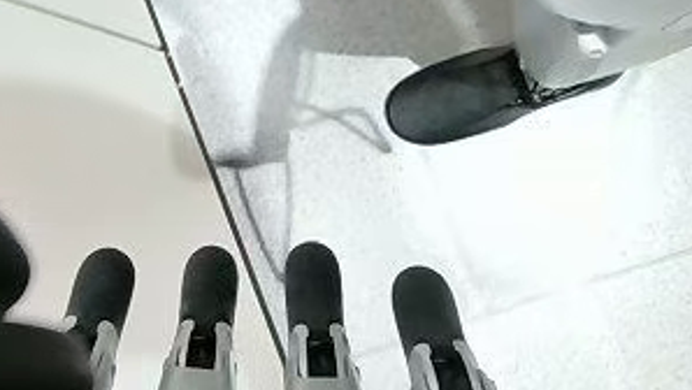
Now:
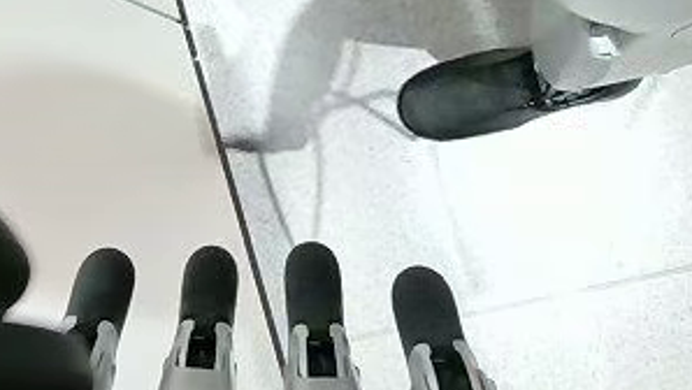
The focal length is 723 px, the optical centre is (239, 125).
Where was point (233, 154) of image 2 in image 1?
[223, 172]
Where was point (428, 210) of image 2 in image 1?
[427, 215]
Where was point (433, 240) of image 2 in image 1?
[430, 241]
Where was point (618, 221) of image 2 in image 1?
[616, 210]
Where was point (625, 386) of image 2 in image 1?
[640, 375]
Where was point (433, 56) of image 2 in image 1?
[415, 62]
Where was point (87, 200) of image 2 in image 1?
[85, 245]
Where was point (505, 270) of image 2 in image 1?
[509, 269]
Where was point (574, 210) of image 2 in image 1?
[572, 203]
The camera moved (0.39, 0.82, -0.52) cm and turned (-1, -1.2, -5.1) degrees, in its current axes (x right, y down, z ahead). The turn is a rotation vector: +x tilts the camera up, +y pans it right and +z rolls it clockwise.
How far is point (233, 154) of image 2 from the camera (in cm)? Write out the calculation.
Same point in image 1: (223, 172)
Lens distortion: small
Corrected for the turn = (223, 172) rotated by (1, 1.2, 5.1) degrees = (235, 158)
Parallax in y = 158 − 154 = 4 px, too small to triangulate
Depth by eye ≈ 62.5 cm
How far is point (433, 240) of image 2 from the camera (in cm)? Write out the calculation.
Same point in image 1: (430, 241)
Lens distortion: small
Corrected for the turn = (430, 241) rotated by (1, 1.2, 5.1) degrees = (435, 246)
Parallax in y = 246 − 240 = 6 px, too small to triangulate
Depth by eye ≈ 59.6 cm
